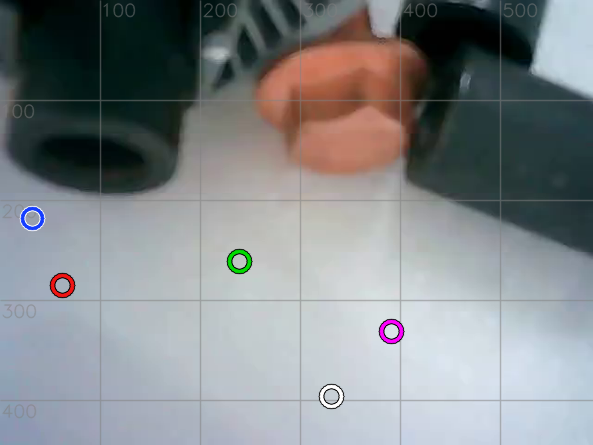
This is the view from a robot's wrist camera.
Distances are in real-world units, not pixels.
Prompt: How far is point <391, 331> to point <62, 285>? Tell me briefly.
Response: Around 11.5 centimeters.

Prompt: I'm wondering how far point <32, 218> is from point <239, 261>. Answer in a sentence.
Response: It's about 6.9 centimeters.

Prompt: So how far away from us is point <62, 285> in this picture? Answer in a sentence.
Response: The depth is 14.5 centimeters.

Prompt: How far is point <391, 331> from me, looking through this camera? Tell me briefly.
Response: Looks like 14.8 centimeters.

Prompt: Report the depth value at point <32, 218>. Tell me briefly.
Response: 13.8 centimeters from the camera.

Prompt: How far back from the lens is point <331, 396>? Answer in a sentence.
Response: Point <331, 396> sits about 15.7 centimeters away.

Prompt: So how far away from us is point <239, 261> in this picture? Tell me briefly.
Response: Looks like 14.1 centimeters.

